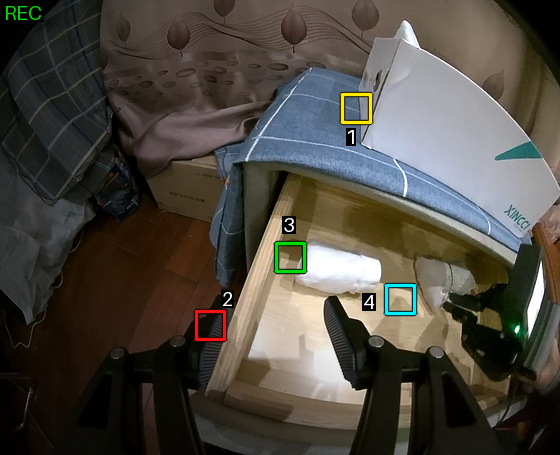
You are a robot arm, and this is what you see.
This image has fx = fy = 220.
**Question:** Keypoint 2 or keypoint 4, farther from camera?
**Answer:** Keypoint 4.

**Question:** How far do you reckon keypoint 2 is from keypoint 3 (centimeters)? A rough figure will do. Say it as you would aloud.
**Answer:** Nineteen centimetres.

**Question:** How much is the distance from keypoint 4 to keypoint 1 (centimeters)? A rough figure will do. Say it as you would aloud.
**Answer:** Twenty-six centimetres.

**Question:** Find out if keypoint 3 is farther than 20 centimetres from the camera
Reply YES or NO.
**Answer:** YES.

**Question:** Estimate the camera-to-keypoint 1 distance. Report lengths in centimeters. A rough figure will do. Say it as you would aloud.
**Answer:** Twenty-three centimetres.

